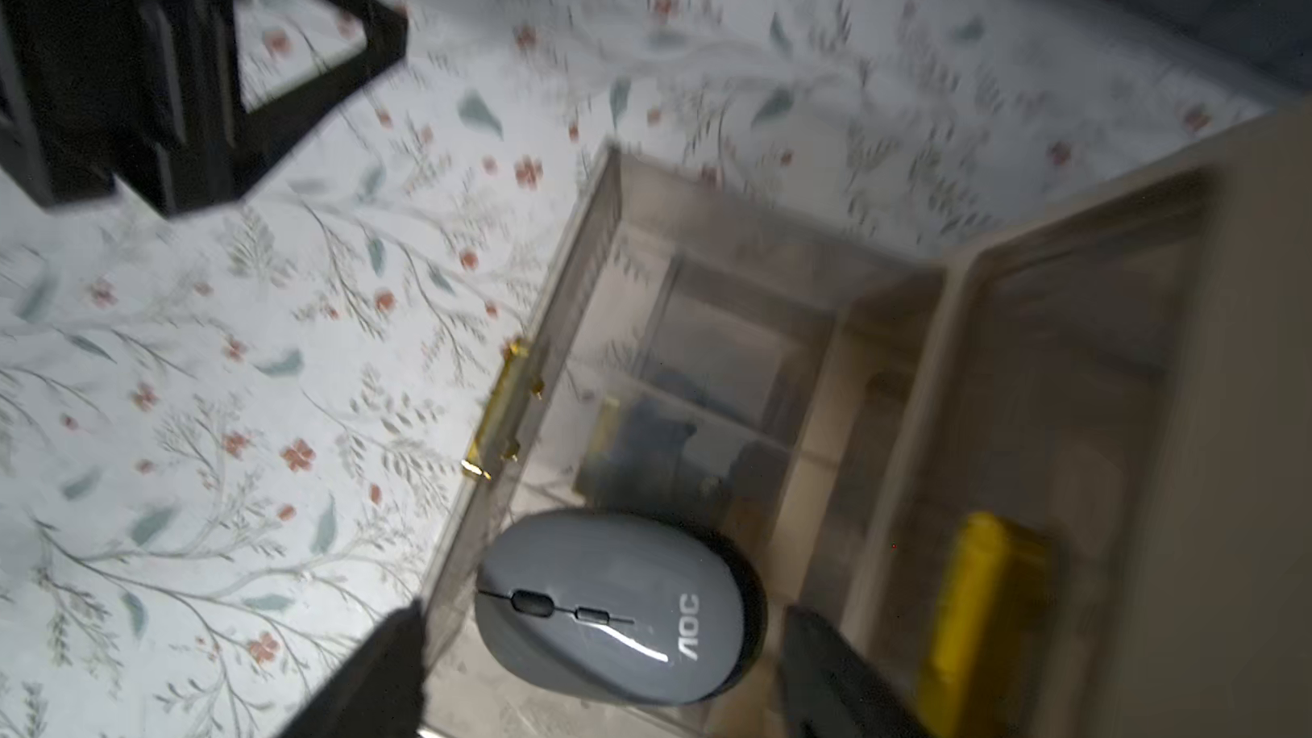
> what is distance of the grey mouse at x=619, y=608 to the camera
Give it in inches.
Its depth is about 7.8 in.
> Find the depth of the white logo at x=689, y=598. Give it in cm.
Estimated at 19.7 cm.
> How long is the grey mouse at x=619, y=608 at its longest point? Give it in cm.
It's about 10.7 cm long.
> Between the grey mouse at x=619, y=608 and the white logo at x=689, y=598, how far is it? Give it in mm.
Straight line: 26 mm.
